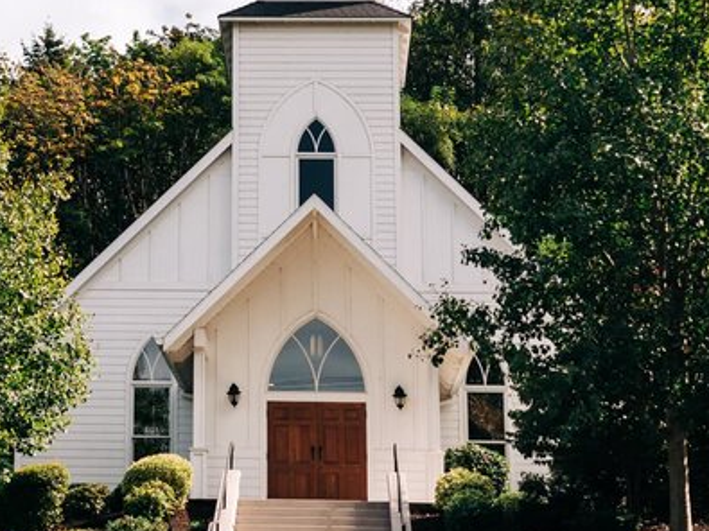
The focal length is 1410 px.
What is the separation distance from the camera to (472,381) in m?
27.8

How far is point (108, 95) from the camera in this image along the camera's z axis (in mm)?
44635

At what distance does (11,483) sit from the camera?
76.3 ft

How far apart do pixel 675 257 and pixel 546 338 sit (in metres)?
1.96

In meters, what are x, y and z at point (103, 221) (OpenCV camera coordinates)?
(-8.30, -1.45, 46.18)

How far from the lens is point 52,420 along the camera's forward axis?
20.8 metres

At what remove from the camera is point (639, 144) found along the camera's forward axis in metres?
17.3

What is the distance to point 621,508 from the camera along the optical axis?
20.1m

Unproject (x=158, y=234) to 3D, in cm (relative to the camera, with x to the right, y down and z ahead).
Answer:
(-402, -64, 2882)

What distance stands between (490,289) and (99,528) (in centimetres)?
951

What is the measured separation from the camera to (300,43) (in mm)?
29232

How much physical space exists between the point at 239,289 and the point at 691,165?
30.4 feet

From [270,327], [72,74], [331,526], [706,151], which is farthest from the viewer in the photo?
[72,74]

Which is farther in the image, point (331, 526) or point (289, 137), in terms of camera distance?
point (289, 137)

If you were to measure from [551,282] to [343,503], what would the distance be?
5.82 meters

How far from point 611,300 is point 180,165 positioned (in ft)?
96.2

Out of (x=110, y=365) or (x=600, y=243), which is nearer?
(x=600, y=243)

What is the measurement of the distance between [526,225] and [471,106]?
2677 centimetres

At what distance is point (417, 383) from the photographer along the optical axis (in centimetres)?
2505

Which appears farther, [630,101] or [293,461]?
[293,461]

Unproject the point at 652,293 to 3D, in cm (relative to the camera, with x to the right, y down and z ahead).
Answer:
(380, 35, 1856)

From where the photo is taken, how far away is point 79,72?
4725cm

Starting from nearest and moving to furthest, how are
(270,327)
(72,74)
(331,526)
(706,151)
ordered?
(706,151) < (331,526) < (270,327) < (72,74)
